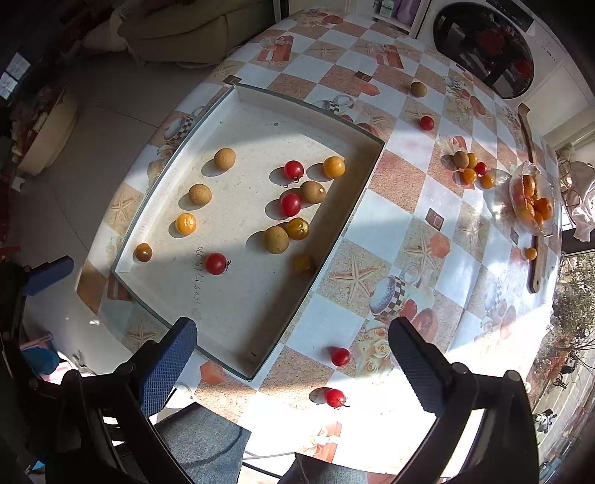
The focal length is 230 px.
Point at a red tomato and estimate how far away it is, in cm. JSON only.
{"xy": [290, 202], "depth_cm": 22.8}
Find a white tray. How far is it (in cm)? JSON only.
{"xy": [242, 309], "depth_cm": 23.7}
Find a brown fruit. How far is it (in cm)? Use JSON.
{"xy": [199, 194], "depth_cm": 22.9}
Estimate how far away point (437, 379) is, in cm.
6.0
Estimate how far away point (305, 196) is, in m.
0.227
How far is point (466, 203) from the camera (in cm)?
24.1
